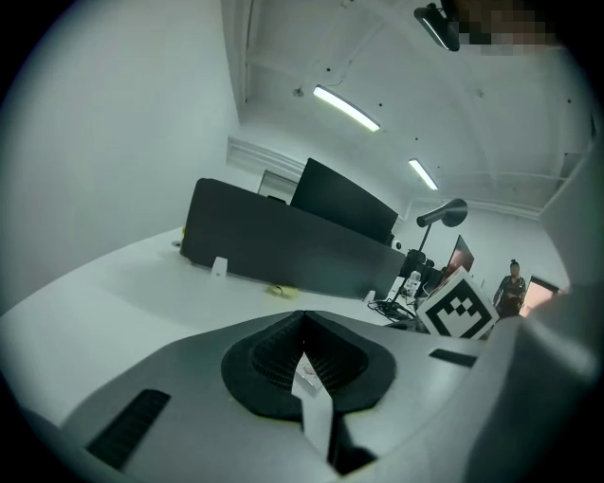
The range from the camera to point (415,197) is 145 inches.
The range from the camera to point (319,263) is 18 inches.
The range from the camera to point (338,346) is 3 inches.
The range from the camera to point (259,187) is 126 inches.
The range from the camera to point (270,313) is 12 inches.
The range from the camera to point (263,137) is 106 inches.
